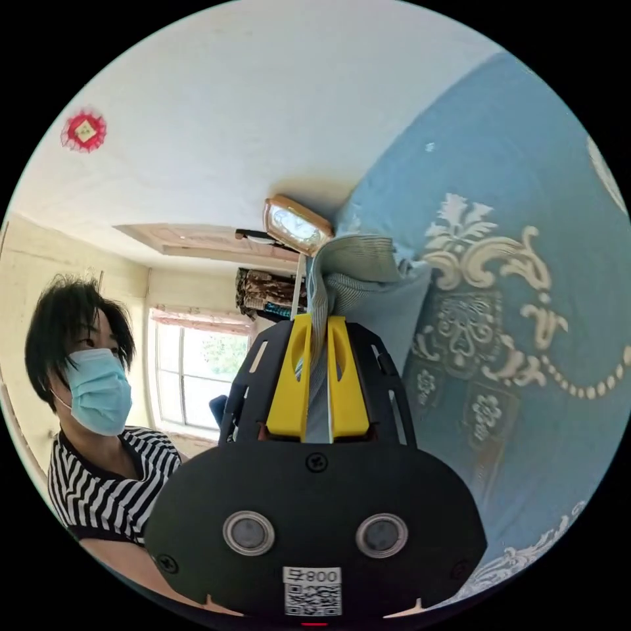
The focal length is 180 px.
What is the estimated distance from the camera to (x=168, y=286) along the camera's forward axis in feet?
9.255

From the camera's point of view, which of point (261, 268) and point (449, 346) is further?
point (261, 268)

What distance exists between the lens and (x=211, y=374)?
335.5 cm

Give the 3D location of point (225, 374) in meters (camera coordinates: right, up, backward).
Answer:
(-1.912, -1.091, -3.428)

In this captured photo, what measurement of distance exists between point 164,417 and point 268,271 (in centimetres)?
431.0

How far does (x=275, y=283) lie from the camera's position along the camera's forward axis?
250.2cm

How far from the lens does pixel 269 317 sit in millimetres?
3001

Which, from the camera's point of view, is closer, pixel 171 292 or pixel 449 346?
pixel 449 346

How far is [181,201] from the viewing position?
2.698 ft

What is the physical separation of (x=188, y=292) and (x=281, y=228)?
287.6cm

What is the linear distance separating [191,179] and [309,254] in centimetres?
87.0

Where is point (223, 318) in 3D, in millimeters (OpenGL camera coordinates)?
(-1730, 48, -3108)

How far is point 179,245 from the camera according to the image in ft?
6.101

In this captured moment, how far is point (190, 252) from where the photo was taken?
2022 millimetres

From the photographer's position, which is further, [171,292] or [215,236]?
[171,292]

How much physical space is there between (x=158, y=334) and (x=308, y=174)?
4.126 metres

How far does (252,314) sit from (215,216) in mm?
1828

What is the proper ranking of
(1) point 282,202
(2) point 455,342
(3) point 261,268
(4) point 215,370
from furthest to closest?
1. (4) point 215,370
2. (3) point 261,268
3. (1) point 282,202
4. (2) point 455,342

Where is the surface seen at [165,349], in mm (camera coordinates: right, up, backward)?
(-3197, -591, -3054)

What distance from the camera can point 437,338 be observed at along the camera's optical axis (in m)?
0.274

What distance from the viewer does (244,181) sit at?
2.311ft

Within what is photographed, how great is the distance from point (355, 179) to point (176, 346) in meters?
4.082

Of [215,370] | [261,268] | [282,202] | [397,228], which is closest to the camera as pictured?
[397,228]
